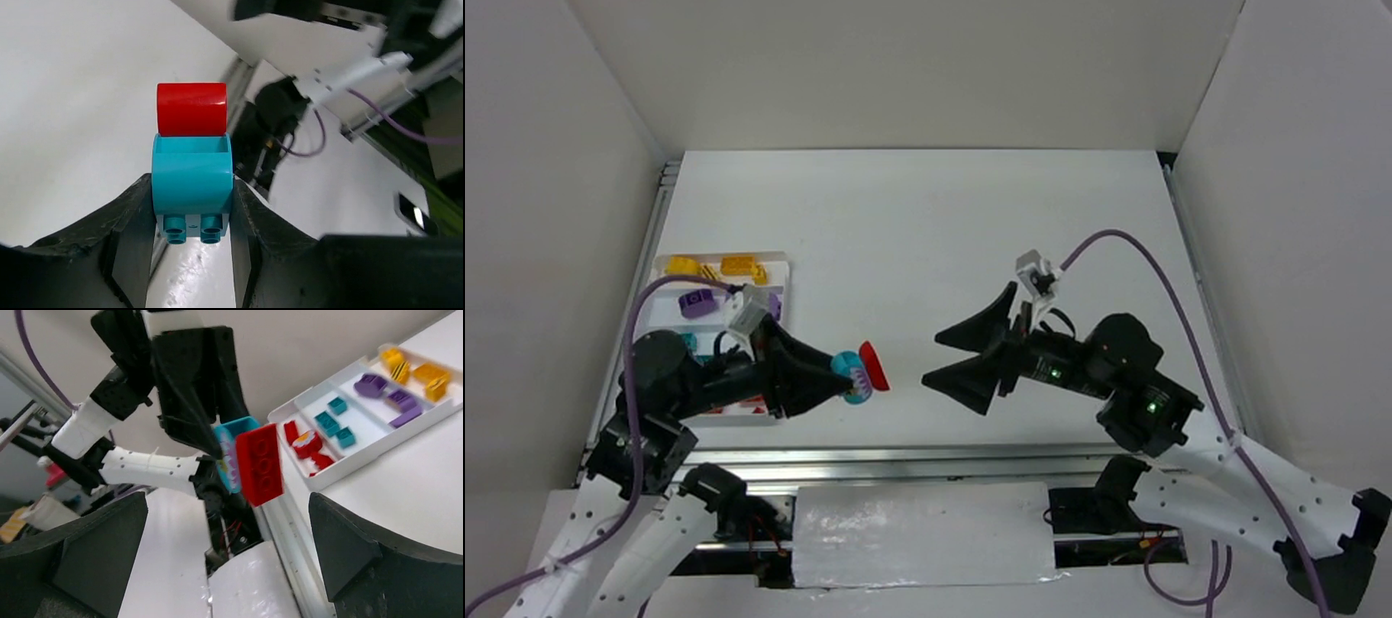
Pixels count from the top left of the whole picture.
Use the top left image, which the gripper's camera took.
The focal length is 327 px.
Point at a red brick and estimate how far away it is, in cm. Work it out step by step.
Pixel: (191, 106)
Edge pixels: (156, 109), (226, 109)
Size in the image = 226 - 156 = 70 px
True size ≈ 3.1 cm
Depth = focal length × true size / size in the image = 327 × 3.1 / 70 = 14.5 cm
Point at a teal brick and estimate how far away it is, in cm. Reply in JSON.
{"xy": [193, 178], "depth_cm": 13.0}
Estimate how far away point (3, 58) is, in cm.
46.5
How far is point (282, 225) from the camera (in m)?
0.089
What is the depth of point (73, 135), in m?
0.460
